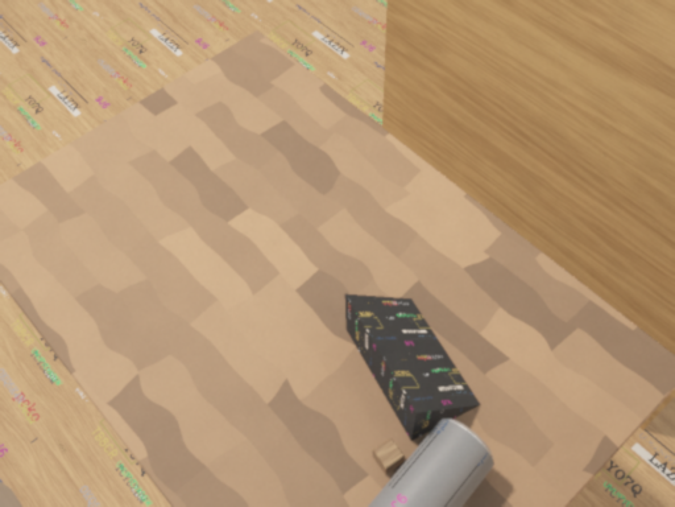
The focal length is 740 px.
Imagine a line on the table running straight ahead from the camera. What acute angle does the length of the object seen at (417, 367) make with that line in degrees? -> Approx. 25°
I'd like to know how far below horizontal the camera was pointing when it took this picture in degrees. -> Approx. 57°
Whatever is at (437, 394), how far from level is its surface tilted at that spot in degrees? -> Approx. 44°
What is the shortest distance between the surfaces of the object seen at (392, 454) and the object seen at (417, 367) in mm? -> Approx. 20 mm
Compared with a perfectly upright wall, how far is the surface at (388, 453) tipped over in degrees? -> Approx. 89°
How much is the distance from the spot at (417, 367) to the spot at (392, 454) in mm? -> Approx. 90 mm
